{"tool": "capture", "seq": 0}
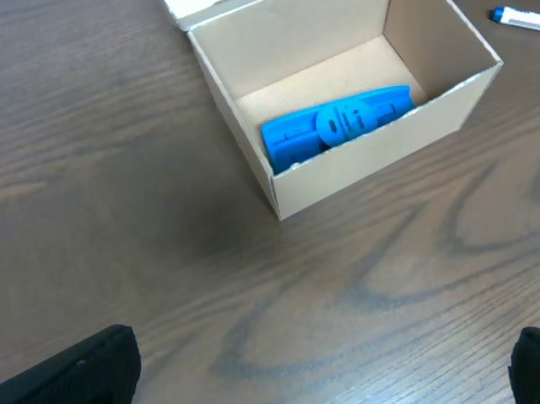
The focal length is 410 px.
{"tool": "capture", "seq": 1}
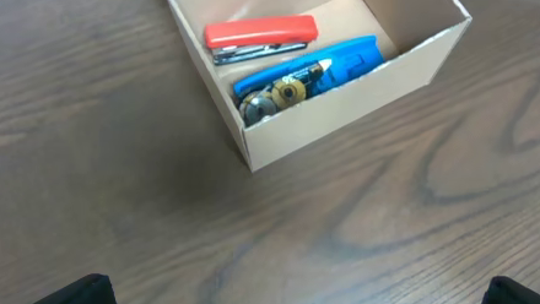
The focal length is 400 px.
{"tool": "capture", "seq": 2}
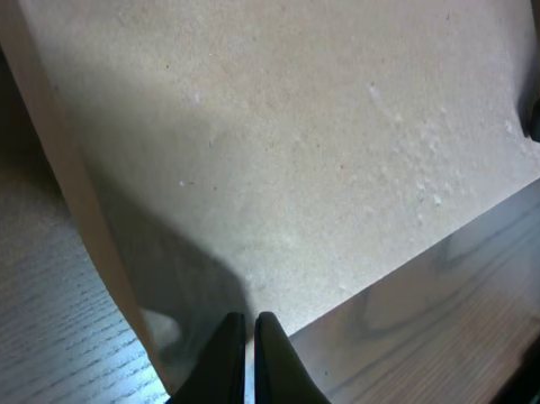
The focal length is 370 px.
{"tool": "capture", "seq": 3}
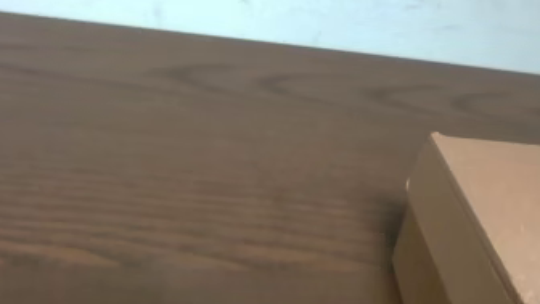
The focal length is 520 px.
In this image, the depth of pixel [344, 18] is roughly 23.5 in.
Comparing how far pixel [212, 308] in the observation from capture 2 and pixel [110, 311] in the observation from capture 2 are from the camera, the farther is pixel [110, 311] in the observation from capture 2.
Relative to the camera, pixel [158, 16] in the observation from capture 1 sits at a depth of 16.3 in.
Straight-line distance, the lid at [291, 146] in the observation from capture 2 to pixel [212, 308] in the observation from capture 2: 1.9 in.
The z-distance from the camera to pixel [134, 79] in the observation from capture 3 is 19.9 in.
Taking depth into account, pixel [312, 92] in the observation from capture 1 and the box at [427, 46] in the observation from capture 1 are 4.0 in apart.
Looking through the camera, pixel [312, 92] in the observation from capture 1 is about 13.6 in away.
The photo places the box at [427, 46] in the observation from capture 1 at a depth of 11.5 in.
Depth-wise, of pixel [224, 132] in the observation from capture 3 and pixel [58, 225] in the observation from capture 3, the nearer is pixel [58, 225] in the observation from capture 3.
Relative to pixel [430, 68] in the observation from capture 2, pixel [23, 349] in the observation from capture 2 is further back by 1.0 in.
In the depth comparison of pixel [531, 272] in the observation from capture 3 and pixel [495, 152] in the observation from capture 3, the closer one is pixel [531, 272] in the observation from capture 3.
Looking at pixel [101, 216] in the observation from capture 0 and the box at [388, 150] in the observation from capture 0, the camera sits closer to the box at [388, 150] in the observation from capture 0.
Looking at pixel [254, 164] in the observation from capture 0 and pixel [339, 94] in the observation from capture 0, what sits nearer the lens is pixel [254, 164] in the observation from capture 0.
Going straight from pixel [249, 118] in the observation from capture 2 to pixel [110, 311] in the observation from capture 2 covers 5.2 in.
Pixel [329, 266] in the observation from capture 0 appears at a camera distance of 13.2 in.
